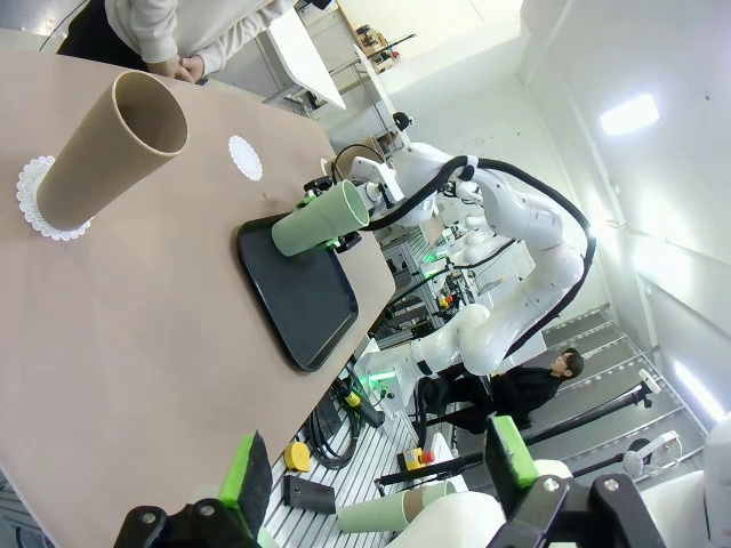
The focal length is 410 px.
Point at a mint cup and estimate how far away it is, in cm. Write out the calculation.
Position in the image: (336, 214)
Edge pixels: (279, 248), (361, 199)
Span in the image = √((361 − 279)² + (248 − 199)²) = 96 px
Physical span ≈ 16.5 cm
Distance = focal length × physical span ÷ span in the image = 410 × 16.5 ÷ 96 = 70.5 cm
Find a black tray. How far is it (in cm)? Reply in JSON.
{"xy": [303, 290], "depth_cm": 74.0}
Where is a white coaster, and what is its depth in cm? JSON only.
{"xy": [244, 156], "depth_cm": 72.8}
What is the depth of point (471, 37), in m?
3.61
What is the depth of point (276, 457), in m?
0.50
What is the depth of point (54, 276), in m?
0.31
